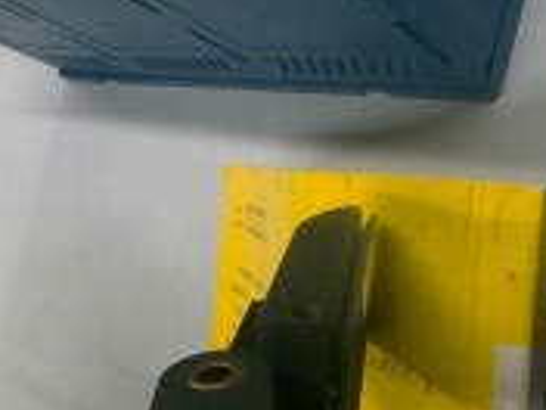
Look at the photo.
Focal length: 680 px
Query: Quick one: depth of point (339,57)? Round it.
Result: 8 inches
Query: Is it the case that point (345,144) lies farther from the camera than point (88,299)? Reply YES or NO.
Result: NO
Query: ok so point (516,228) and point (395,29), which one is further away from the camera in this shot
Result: Point (395,29)
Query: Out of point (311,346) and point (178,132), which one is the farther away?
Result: Point (178,132)
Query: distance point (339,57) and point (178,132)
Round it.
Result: 5 inches
